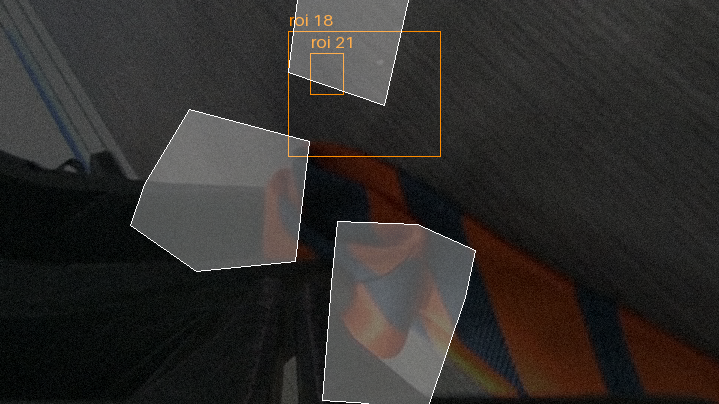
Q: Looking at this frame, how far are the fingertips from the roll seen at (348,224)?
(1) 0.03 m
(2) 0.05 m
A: 1
